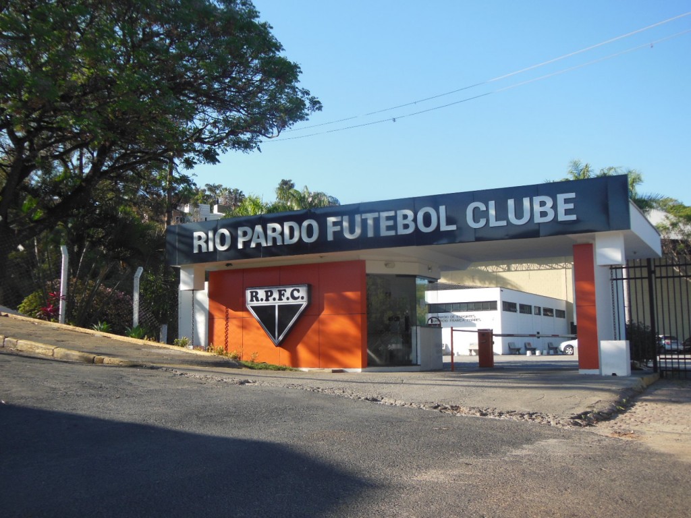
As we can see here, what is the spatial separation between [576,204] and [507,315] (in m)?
30.9

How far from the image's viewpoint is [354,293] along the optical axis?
16609mm

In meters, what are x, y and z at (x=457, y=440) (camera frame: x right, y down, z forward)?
(1.23, 1.99, 6.98)

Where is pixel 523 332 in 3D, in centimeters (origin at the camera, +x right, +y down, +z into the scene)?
(1294, 538, 4612)

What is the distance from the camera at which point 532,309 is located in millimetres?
48406

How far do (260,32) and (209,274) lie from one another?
7.62 m

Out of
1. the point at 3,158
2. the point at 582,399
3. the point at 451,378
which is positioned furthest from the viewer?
the point at 3,158

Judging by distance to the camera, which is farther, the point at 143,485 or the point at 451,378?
the point at 451,378

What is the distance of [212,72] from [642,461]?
1564 cm

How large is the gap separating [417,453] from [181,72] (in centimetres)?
1510

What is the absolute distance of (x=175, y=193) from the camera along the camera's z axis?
26.4 m

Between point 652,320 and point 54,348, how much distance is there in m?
13.1

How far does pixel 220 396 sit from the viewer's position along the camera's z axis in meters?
8.88

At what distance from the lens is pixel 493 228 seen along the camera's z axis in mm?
14375

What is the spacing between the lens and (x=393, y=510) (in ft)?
14.8

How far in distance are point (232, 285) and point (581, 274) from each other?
31.6 feet

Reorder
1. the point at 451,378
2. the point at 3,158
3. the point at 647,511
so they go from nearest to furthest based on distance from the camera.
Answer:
1. the point at 647,511
2. the point at 451,378
3. the point at 3,158

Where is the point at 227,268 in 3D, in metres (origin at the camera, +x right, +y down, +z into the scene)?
(-3.49, 0.29, 18.70)

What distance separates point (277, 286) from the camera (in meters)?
17.7

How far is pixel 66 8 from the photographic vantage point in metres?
15.6

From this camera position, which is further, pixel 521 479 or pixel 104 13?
pixel 104 13

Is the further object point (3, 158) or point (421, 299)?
point (3, 158)

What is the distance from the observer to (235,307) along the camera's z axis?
18.5m
